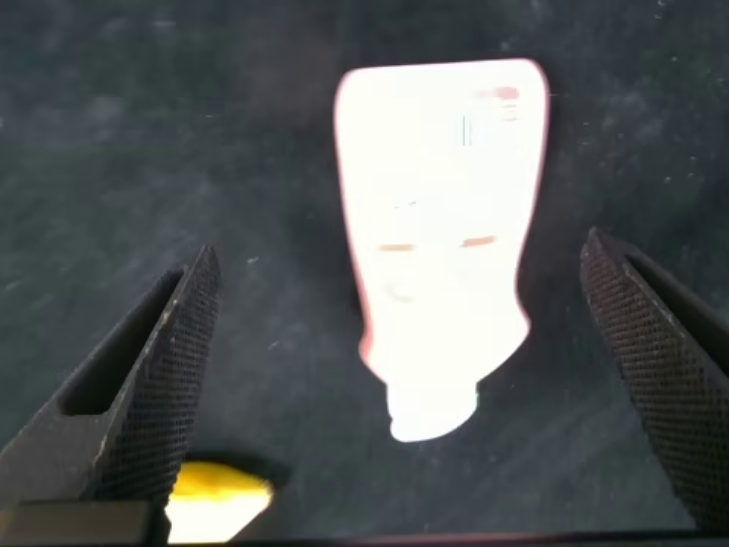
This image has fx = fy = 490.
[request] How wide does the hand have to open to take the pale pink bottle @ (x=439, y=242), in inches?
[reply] ~2.0 in
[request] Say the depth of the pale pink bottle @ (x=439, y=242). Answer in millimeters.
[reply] ~130 mm
